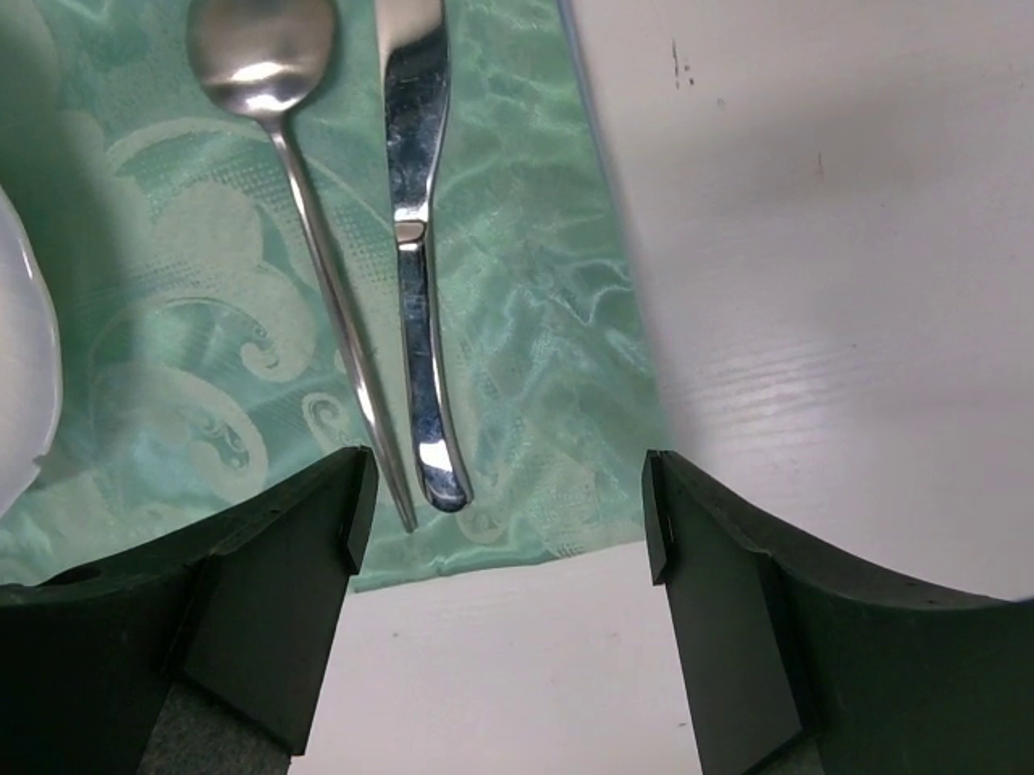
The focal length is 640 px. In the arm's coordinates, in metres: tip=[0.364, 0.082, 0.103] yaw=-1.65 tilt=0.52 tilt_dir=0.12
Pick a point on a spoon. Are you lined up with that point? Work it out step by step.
Spoon: pixel (260, 52)
Spot straight below the gripper: (543, 354)
Error right in the image ≈ -0.088 m
Error up in the image ≈ 0.097 m
Image right, in the arm's axes = (cos(yaw), sin(yaw)) = (cos(-1.65), sin(-1.65)) = (-0.079, -0.997)
Image up, in the arm's axes = (-sin(yaw), cos(yaw)) = (0.997, -0.079)
Move = error right * image right + error up * image up = -0.088 * (-0.079, -0.997) + 0.097 * (0.997, -0.079) = (0.104, 0.080) m
New position = tip + move = (0.364, 0.082) + (0.104, 0.080) = (0.468, 0.162) m
Length of the move = sqrt(0.104^2 + 0.080^2) = 0.131 m
Lined up (within 0.02 m)? 0.131 >= 0.02, so no
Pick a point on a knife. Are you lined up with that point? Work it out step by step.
Knife: pixel (411, 25)
Spot straight below the gripper: (543, 354)
Error right in the image ≈ -0.040 m
Error up in the image ≈ 0.104 m
Image right, in the arm's axes = (cos(yaw), sin(yaw)) = (cos(-1.65), sin(-1.65)) = (-0.079, -0.997)
Image up, in the arm's axes = (-sin(yaw), cos(yaw)) = (0.997, -0.079)
Move = error right * image right + error up * image up = -0.040 * (-0.079, -0.997) + 0.104 * (0.997, -0.079) = (0.107, 0.032) m
New position = tip + move = (0.364, 0.082) + (0.107, 0.032) = (0.471, 0.114) m
Length of the move = sqrt(0.107^2 + 0.032^2) = 0.112 m
Lined up (within 0.02 m)? 0.112 >= 0.02, so no
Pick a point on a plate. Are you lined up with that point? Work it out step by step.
Plate: pixel (29, 347)
Spot straight below the gripper: (543, 354)
Error right in the image ≈ -0.167 m
Error up in the image ≈ 0.008 m
Image right, in the arm's axes = (cos(yaw), sin(yaw)) = (cos(-1.65), sin(-1.65)) = (-0.079, -0.997)
Image up, in the arm's axes = (-sin(yaw), cos(yaw)) = (0.997, -0.079)
Move = error right * image right + error up * image up = -0.167 * (-0.079, -0.997) + 0.008 * (0.997, -0.079) = (0.021, 0.166) m
New position = tip + move = (0.364, 0.082) + (0.021, 0.166) = (0.385, 0.248) m
Length of the move = sqrt(0.021^2 + 0.166^2) = 0.167 m
Lined up (within 0.02 m)? 0.167 >= 0.02, so no
